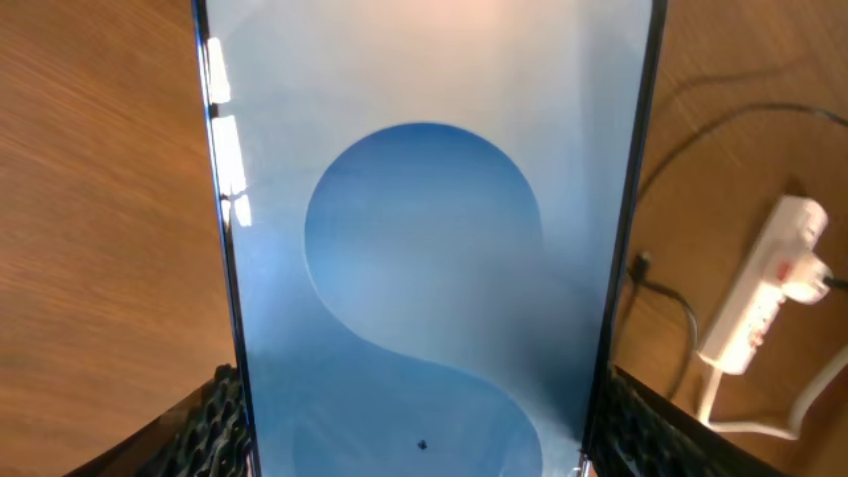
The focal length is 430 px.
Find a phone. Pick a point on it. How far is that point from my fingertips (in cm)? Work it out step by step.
Where the fingertips would meet: pixel (420, 391), depth ≈ 9.5 cm
Phone: pixel (428, 123), depth ≈ 7.4 cm
Ahead = object depth − fingertip depth = 7.4 − 9.5 = -2.1 cm
Right of the fingertips ≈ 0.2 cm
Down from the fingertips ≈ -5.4 cm
Total distance = √(ahead² + right² + down²) = √((-2.1)² + 0.2² + (-5.4)²) = 5.8 cm
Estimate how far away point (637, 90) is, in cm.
7.6
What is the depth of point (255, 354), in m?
0.083
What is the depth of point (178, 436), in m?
0.066
